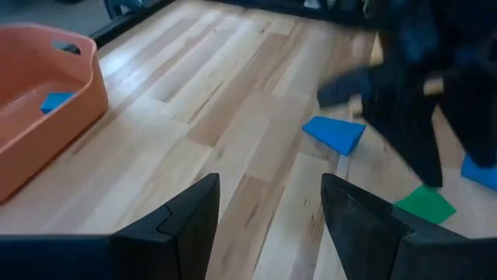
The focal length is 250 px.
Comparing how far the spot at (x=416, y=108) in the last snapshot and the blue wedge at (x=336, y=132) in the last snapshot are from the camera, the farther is the blue wedge at (x=336, y=132) in the last snapshot.
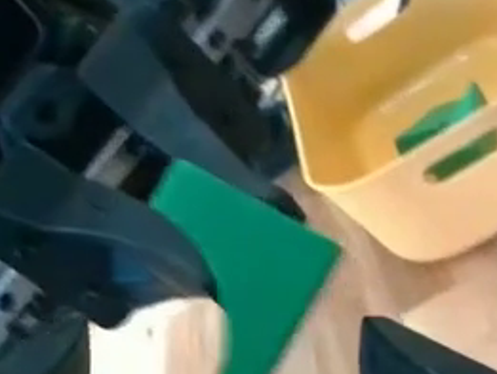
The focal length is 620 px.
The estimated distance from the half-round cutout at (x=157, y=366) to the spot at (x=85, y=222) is 31.5 cm.
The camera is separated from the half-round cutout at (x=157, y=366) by 42.4 cm.
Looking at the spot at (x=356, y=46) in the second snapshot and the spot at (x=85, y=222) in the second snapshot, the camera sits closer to the spot at (x=85, y=222) in the second snapshot.
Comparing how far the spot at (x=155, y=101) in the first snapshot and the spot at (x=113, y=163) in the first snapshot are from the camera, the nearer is the spot at (x=113, y=163) in the first snapshot.
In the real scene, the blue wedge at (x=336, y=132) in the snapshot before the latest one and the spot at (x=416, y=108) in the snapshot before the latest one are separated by 10.3 cm, point to point.
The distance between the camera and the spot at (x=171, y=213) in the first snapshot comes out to 6.9 cm.
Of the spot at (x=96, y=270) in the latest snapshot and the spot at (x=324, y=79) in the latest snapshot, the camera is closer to the spot at (x=96, y=270) in the latest snapshot.
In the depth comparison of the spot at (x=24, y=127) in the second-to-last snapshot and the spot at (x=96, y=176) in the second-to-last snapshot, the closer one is the spot at (x=96, y=176) in the second-to-last snapshot.
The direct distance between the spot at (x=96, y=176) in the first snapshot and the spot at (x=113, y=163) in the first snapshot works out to 2.1 cm.
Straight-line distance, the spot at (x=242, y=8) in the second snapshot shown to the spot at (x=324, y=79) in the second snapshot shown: 25.3 cm.
